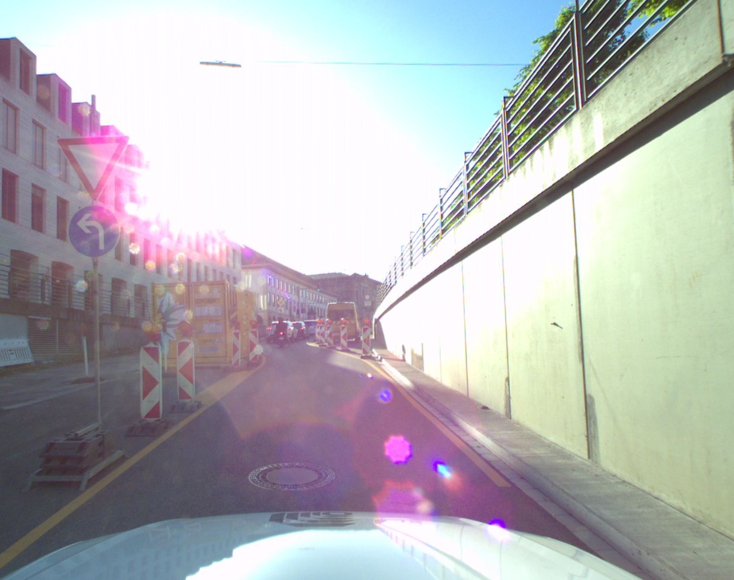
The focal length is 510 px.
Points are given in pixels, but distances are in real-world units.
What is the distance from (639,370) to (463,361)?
5.01 metres

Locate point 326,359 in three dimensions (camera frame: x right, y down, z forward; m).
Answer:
(-1.61, 2.65, 19.36)

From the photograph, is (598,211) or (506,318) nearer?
(598,211)

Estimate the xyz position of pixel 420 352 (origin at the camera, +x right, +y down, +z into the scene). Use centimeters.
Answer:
(131, 163, 1345)

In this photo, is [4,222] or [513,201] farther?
[4,222]

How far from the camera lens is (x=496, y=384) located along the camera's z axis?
24.9 feet

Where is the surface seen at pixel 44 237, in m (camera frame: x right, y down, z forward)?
(-18.65, -3.04, 27.50)

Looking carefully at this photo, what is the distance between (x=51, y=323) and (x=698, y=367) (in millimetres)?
21442

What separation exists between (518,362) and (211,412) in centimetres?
489

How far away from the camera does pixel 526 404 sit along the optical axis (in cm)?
648

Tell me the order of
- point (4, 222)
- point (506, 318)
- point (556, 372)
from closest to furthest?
point (556, 372), point (506, 318), point (4, 222)

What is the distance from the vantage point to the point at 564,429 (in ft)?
18.0

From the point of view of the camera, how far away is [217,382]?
12.1 m

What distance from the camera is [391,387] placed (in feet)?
36.9

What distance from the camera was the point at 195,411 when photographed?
8.09 meters

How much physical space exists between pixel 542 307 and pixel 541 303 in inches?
1.8

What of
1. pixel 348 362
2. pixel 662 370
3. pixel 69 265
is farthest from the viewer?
pixel 69 265

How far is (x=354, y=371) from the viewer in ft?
48.8

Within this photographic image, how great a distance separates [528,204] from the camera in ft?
20.0

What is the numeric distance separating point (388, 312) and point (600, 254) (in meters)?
17.1

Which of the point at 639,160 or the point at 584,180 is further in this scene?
the point at 584,180

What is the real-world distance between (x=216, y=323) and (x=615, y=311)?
43.0ft

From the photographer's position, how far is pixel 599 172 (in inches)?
190
